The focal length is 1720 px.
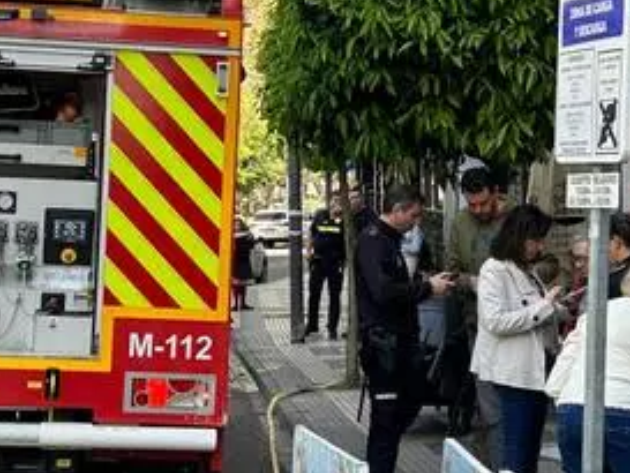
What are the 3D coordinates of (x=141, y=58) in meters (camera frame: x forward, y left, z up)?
(8.40, 0.85, 0.87)

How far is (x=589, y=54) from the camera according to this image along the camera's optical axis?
5.21m

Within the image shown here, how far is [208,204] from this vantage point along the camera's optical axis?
851 cm

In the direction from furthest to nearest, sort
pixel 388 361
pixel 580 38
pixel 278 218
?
pixel 278 218, pixel 388 361, pixel 580 38

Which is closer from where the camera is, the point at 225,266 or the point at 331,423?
the point at 225,266

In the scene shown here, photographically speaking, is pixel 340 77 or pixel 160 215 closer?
pixel 160 215

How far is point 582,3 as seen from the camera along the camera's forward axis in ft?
17.3

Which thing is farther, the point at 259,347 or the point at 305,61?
the point at 259,347

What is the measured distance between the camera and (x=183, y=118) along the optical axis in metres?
8.48

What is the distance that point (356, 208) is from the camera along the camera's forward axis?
56.0 ft

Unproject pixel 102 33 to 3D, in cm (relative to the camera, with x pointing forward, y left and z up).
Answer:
(835, 103, 99)

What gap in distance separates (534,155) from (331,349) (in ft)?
26.2

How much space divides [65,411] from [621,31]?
423 cm

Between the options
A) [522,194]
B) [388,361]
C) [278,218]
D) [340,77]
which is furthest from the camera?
[278,218]

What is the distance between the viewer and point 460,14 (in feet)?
35.4

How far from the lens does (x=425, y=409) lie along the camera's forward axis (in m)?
13.6

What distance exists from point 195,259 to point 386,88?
296 cm

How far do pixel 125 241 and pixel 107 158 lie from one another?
42 centimetres

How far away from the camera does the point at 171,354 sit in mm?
8353

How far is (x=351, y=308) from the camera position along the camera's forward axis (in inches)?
589

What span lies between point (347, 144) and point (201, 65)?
299cm

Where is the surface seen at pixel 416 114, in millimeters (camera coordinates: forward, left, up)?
(11124, -658, 793)

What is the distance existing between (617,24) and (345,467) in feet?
5.16
